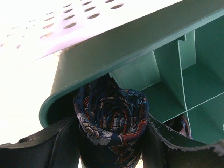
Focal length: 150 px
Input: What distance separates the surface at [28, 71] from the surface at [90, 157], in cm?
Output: 12.4
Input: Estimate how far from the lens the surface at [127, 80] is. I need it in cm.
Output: 21.2
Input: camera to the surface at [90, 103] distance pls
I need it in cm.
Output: 11.8
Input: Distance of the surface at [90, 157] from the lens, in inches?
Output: 4.1
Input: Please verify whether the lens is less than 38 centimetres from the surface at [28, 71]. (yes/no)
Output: Yes
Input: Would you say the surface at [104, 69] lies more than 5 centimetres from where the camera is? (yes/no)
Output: Yes
